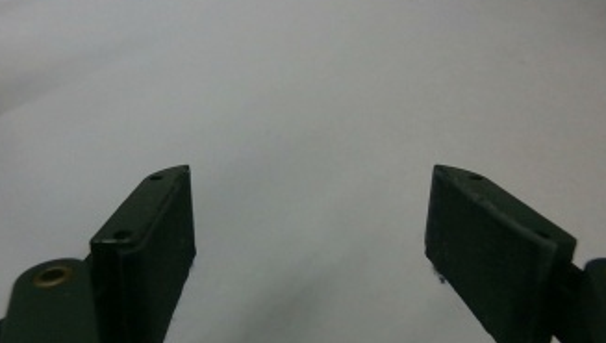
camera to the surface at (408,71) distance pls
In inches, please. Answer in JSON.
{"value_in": 8.4}
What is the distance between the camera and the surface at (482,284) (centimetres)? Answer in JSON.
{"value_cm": 8.2}
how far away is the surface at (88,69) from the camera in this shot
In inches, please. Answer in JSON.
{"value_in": 8.3}
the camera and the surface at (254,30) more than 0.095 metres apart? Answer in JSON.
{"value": true}
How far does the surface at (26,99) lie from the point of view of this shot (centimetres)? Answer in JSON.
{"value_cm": 19.6}
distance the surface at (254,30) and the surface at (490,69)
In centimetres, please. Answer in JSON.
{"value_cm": 13.1}
